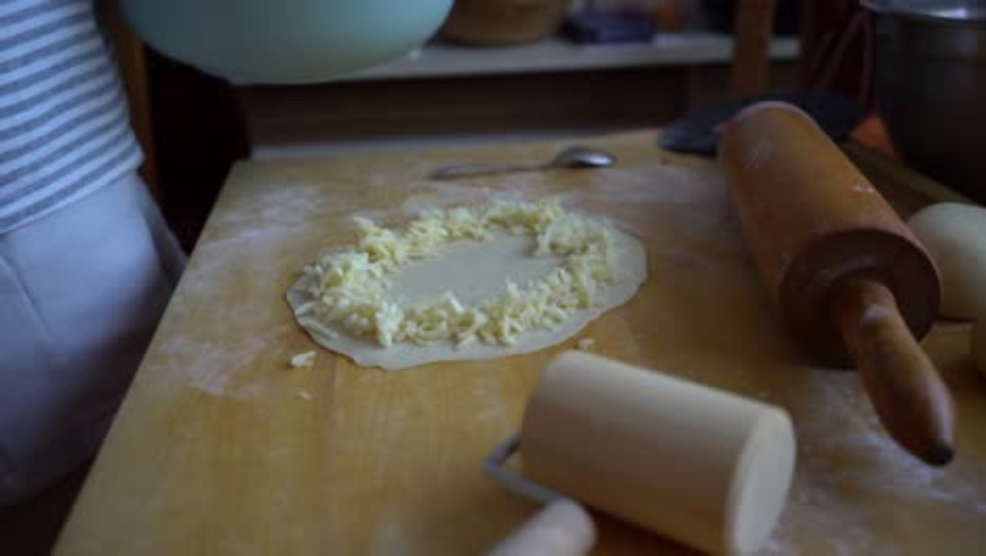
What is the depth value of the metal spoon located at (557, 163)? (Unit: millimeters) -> It's roughly 938 millimeters from the lens.
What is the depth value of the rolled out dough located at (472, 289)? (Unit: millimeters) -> It's roughly 752 millimeters from the lens.
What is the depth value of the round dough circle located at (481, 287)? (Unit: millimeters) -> It's roughly 754 millimeters from the lens.
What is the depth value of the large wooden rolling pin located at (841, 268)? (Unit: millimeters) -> It's roughly 650 millimeters from the lens.
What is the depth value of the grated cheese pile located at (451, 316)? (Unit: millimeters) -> It's roughly 712 millimeters from the lens.
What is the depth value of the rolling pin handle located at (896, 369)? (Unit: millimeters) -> It's roughly 575 millimeters from the lens.
